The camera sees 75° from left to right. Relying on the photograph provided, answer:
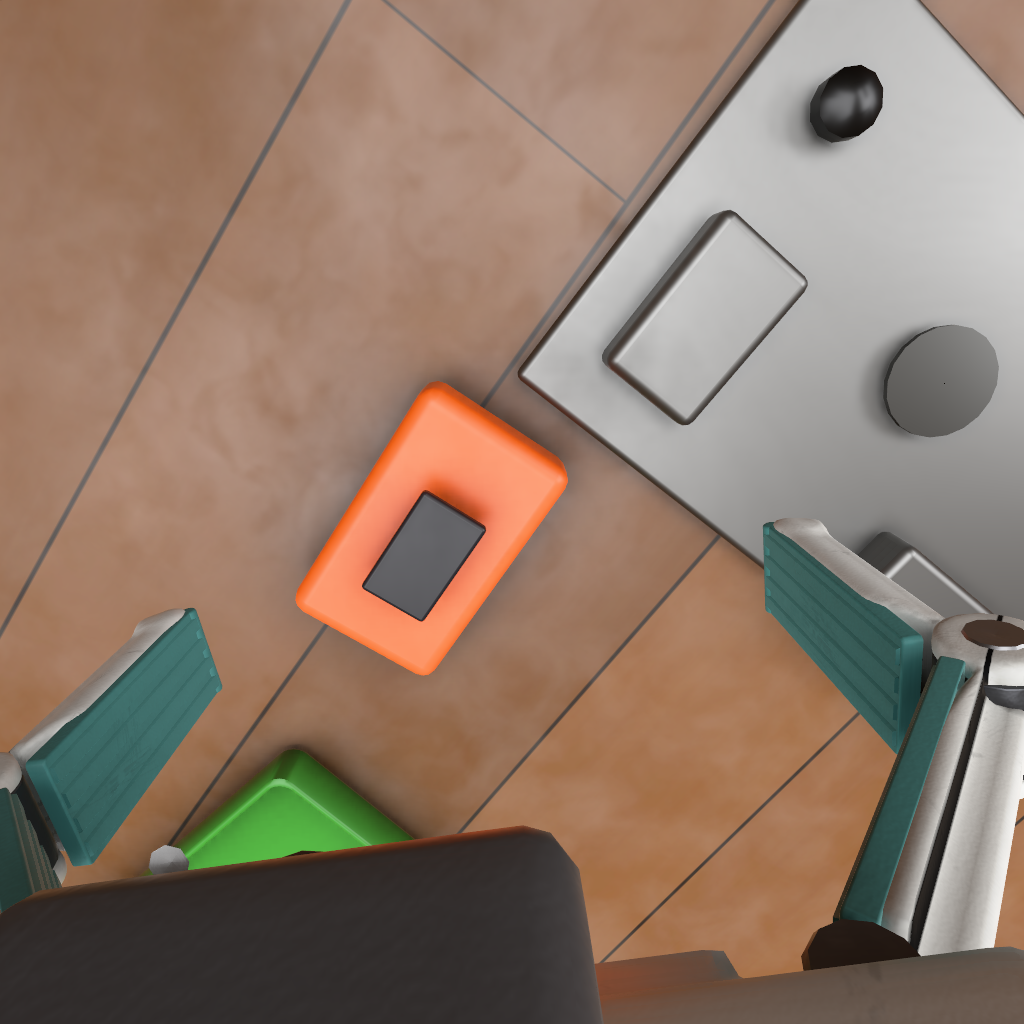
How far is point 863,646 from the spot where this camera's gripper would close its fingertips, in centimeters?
8.7

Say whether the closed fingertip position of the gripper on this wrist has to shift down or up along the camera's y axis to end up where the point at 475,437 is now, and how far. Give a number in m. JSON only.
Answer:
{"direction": "up", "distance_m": 0.057}

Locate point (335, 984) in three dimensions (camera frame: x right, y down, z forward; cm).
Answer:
(-0.7, 2.0, 2.8)

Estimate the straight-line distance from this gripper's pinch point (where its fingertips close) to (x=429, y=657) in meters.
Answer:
0.168

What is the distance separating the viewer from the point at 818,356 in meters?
0.311

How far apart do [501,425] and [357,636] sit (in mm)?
125

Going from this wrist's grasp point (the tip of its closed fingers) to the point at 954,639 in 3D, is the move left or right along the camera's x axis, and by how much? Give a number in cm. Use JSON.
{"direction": "right", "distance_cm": 7.8}

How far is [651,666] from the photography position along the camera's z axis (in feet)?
1.218

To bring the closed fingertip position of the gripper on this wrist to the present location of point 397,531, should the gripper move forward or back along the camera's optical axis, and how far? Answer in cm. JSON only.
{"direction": "forward", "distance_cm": 11.9}

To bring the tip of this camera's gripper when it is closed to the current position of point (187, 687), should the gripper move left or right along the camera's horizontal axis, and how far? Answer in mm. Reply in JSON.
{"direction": "left", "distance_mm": 71}

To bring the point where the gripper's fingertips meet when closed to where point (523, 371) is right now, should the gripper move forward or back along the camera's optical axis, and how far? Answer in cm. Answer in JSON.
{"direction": "forward", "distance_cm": 14.0}

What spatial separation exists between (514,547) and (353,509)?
0.252ft

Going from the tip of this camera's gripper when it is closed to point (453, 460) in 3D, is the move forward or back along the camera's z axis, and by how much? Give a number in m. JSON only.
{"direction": "forward", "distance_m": 0.126}

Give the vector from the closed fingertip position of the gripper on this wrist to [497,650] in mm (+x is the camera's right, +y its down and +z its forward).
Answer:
(-1, 52, 195)

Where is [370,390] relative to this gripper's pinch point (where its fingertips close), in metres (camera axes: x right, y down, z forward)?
(-0.061, -0.083, 0.149)

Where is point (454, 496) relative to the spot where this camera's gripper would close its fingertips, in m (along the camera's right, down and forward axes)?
(-0.019, -0.031, 0.131)

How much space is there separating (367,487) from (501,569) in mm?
73

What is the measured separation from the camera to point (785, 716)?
15.11 inches

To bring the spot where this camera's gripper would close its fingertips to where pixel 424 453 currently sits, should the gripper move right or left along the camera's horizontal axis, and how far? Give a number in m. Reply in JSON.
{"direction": "left", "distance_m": 0.032}

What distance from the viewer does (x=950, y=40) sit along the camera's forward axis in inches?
10.69
